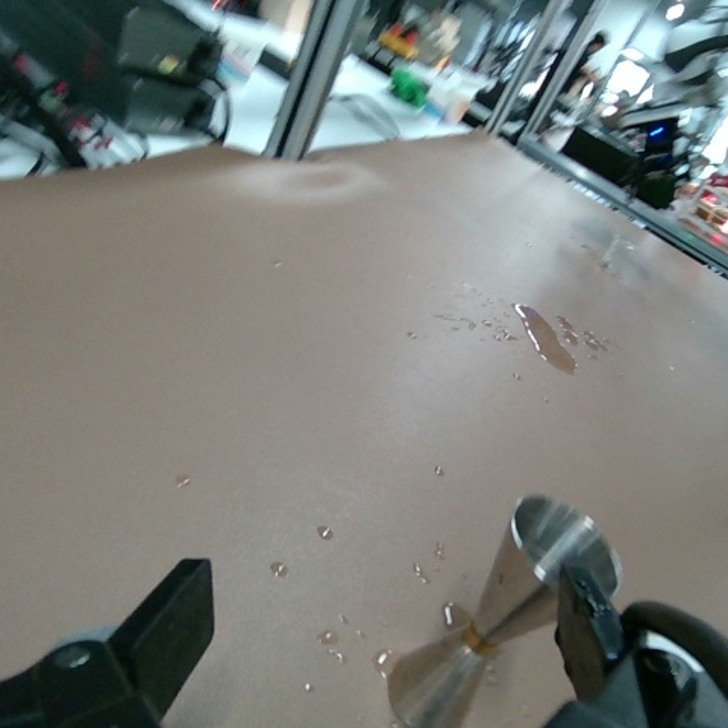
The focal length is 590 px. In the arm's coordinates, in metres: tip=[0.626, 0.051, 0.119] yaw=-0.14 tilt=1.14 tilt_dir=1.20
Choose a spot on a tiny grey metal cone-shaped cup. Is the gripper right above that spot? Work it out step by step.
Tiny grey metal cone-shaped cup: pixel (434, 681)
Where the gripper would land: below the picture
Offset right in the picture ≈ 0.075 m
Offset up in the picture ≈ 0.053 m
Picture right, in the arm's axes = (cos(yaw), sin(yaw)) = (cos(-0.14), sin(-0.14)) = (0.990, -0.140)
Picture up, in the arm's axes = (-sin(yaw), cos(yaw)) = (0.140, 0.990)
Move = offset right × picture right + offset up × picture up = 0.075 × (0.990, -0.140) + 0.053 × (0.140, 0.990) = (0.082, 0.042) m
New position = tip + move = (0.626, 0.051) + (0.082, 0.042) = (0.708, 0.093) m
Length of the move = √(0.082² + 0.042²) = 0.092 m
Lined up (within 0.02 m)? 0.092 ≥ 0.02, so no
